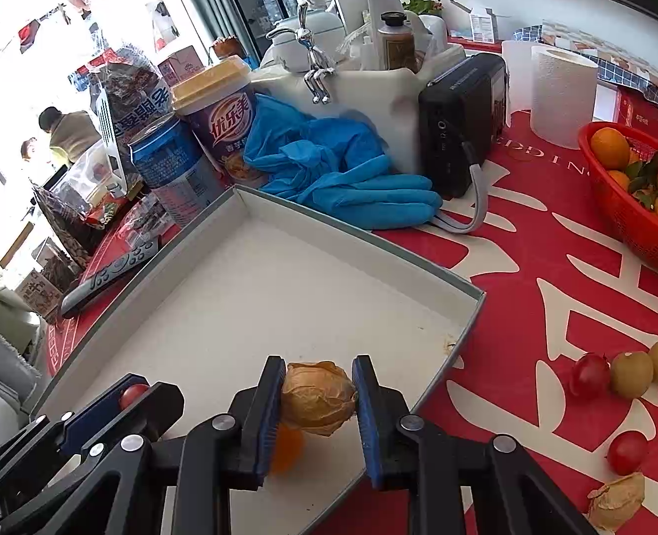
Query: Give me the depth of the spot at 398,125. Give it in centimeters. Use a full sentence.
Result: The depth of the spot at 398,125 is 19.9 cm.
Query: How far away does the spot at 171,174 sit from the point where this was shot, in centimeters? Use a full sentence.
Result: Measured from the camera, the spot at 171,174 is 23.9 cm away.
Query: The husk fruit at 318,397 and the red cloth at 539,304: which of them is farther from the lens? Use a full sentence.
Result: In this photo, of the husk fruit at 318,397 and the red cloth at 539,304, the more distant one is the red cloth.
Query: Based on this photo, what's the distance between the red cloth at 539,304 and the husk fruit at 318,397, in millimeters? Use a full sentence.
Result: From the red cloth at 539,304 to the husk fruit at 318,397 it is 140 mm.
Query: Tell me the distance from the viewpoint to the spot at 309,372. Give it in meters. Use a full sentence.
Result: Measured from the camera, the spot at 309,372 is 0.105 m away.
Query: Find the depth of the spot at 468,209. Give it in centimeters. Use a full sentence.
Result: Seen from the camera, the spot at 468,209 lies at a depth of 21.1 cm.
